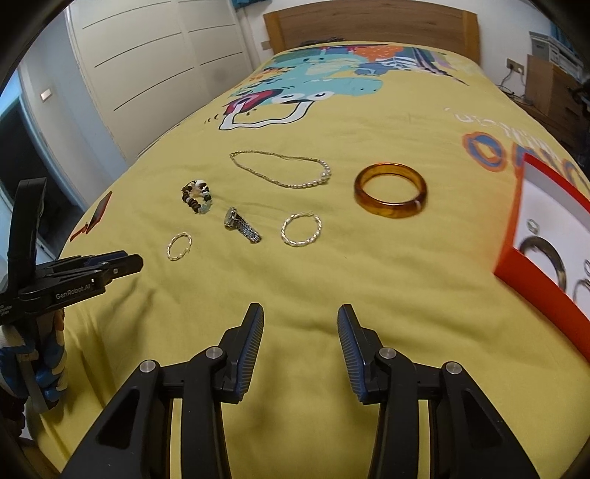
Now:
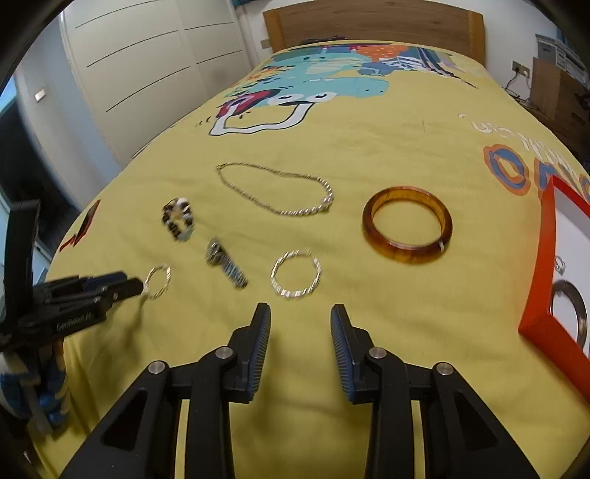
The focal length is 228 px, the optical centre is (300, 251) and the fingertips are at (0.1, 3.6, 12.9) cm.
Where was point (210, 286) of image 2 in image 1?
[228, 244]
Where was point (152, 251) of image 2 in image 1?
[172, 224]
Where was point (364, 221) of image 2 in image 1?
[355, 188]
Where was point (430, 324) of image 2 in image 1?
[409, 258]
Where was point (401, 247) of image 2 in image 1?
[384, 204]
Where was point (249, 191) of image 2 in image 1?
[260, 171]
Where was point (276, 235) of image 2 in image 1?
[284, 202]
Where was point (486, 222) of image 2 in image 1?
[459, 189]
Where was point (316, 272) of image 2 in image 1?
[318, 226]
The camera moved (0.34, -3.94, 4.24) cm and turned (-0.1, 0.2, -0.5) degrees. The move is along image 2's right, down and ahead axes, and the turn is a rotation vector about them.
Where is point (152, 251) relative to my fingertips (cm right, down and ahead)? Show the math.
Match in image 1: (172, 224)
Lens distortion: too large to triangulate
Estimated depth ≈ 23.1 cm
Right of the camera ≈ -17.8 cm
Down from the camera ≈ 0.0 cm
Offset = (right, down, depth) − fingertips = (-17.8, 0.0, 23.1) − (0.1, 3.6, 12.9) = (-17.9, -3.6, 10.2) cm
Would the fingertips close on that exact spot? no
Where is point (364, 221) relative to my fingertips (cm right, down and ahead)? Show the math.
Match in image 1: (355, 188)
Lens distortion: too large to triangulate
Estimated depth ≈ 17.5 cm
Right of the camera ≈ 5.1 cm
Down from the camera ≈ -2.4 cm
Offset = (right, down, depth) − fingertips = (5.1, -2.4, 17.5) − (0.1, 3.6, 12.9) = (5.0, -6.0, 4.6) cm
Would the fingertips close on that exact spot? no
